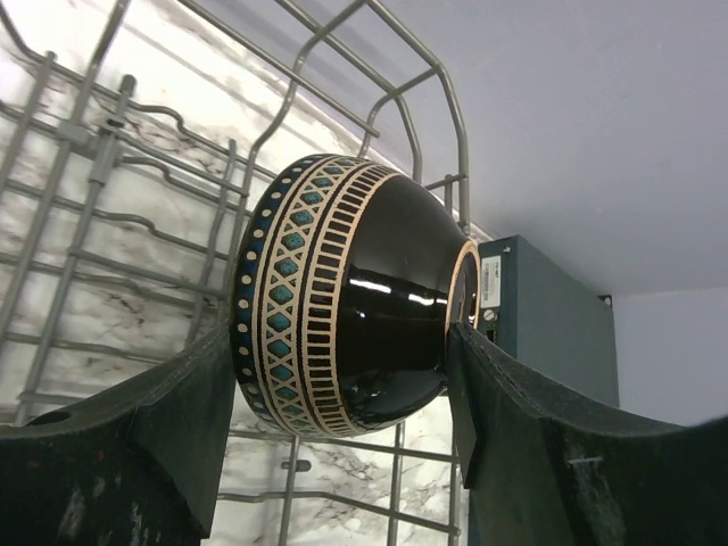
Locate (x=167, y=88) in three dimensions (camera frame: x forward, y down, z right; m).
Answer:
(0.230, -0.098, -0.104)

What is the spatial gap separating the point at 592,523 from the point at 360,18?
0.262 metres

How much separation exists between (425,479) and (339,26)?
316mm

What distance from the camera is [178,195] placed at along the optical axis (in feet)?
0.742

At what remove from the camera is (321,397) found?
4.95 inches

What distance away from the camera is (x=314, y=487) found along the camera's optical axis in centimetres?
26.2

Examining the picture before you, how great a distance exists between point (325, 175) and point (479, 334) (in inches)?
2.51

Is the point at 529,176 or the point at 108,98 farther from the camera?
the point at 529,176

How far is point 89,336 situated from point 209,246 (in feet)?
0.231

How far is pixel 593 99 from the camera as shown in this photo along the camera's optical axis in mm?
285

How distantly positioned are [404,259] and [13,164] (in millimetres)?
164

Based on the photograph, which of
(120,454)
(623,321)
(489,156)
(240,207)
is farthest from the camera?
(623,321)

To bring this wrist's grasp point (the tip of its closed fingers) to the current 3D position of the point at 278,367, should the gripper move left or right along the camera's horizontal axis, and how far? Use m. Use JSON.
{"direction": "left", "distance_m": 0.019}

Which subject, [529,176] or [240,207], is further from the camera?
[529,176]

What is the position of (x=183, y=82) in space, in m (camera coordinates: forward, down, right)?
(0.237, -0.104, -0.099)

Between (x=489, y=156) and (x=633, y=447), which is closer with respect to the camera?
(x=633, y=447)

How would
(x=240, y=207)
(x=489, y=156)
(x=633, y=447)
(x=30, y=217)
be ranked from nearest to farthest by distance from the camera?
(x=633, y=447), (x=30, y=217), (x=240, y=207), (x=489, y=156)

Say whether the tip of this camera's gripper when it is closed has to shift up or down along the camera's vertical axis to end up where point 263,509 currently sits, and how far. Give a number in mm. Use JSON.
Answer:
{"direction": "down", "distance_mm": 105}

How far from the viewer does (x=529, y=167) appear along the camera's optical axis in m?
0.362

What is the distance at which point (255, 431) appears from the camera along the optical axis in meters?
0.238

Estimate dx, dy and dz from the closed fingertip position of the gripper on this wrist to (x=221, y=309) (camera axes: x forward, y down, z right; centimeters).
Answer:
(8.5, -0.2, -7.1)

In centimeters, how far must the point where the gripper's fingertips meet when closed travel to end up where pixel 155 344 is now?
11.2

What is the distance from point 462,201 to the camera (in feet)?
0.793

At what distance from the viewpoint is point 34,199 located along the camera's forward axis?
0.592ft

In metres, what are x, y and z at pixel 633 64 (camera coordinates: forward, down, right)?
(0.256, -0.123, 0.154)

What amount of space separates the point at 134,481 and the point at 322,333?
58mm

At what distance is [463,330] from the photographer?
13.2cm
